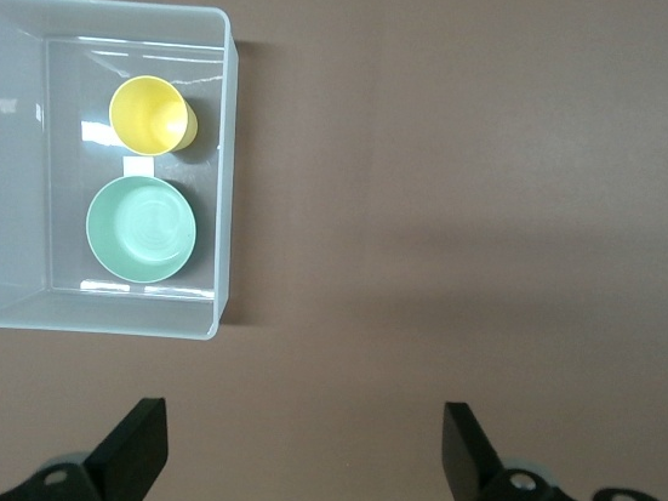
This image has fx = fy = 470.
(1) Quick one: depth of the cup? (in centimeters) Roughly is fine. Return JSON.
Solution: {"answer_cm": 53}
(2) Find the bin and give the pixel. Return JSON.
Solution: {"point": [224, 171]}
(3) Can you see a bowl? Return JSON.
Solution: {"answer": true}
